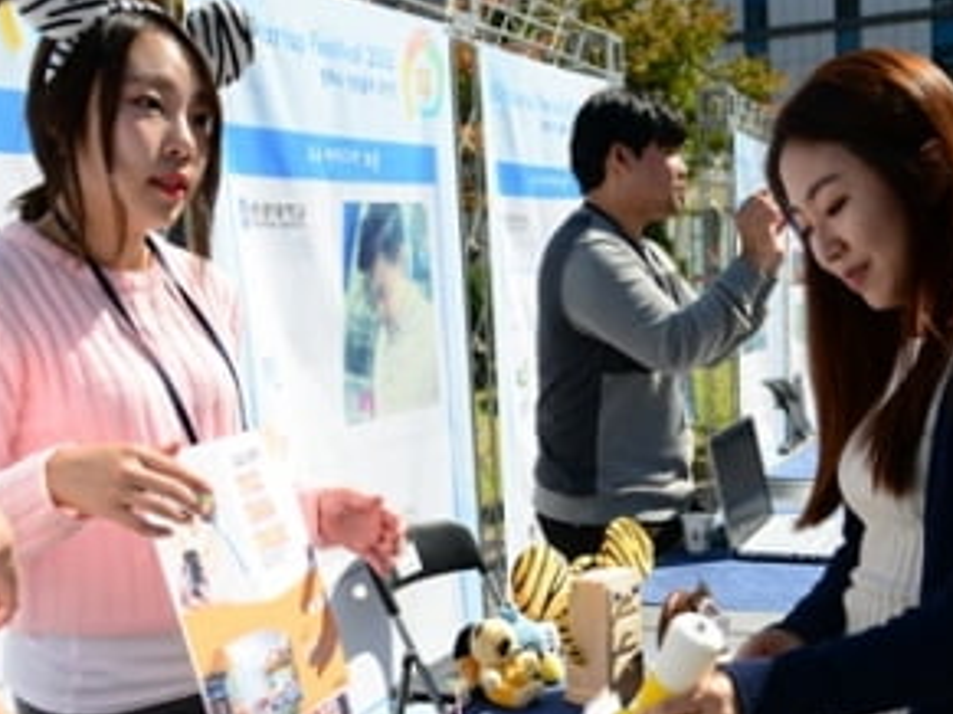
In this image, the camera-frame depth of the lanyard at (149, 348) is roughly 1.50 m.
